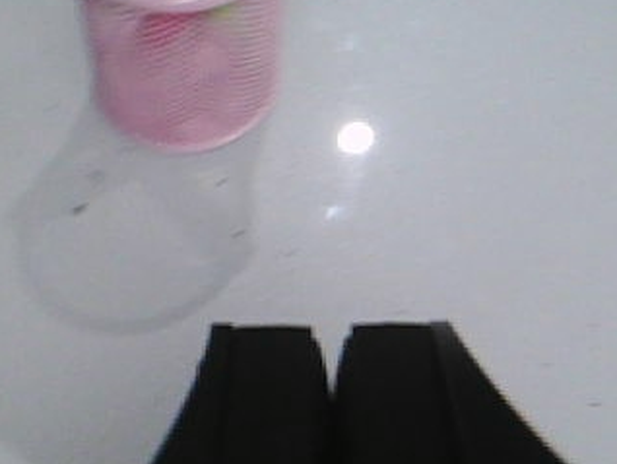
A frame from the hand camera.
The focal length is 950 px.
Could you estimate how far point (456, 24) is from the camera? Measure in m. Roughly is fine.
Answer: 0.44 m
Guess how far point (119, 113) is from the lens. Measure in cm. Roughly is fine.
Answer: 39 cm
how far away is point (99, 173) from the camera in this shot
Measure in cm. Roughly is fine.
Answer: 40 cm
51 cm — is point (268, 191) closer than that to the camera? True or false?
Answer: true
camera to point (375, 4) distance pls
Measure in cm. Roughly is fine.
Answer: 44 cm
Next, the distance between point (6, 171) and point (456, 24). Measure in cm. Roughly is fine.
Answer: 21 cm
